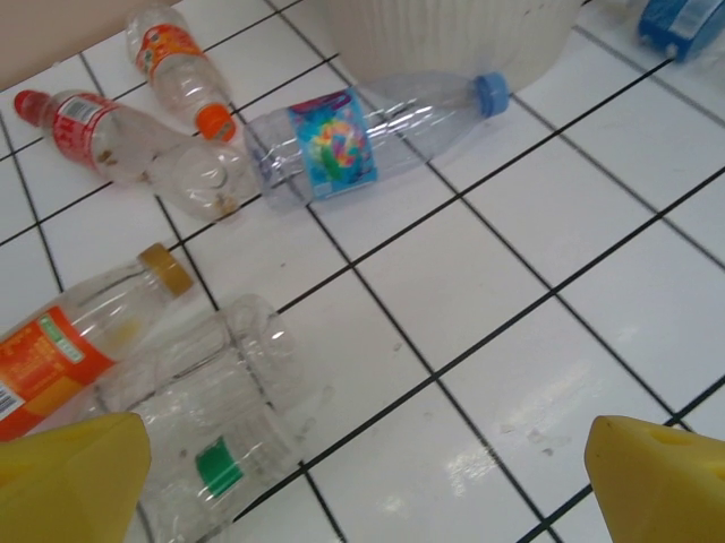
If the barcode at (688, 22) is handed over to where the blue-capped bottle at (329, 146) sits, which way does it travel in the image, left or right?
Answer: left
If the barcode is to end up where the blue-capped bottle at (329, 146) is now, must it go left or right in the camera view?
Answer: left
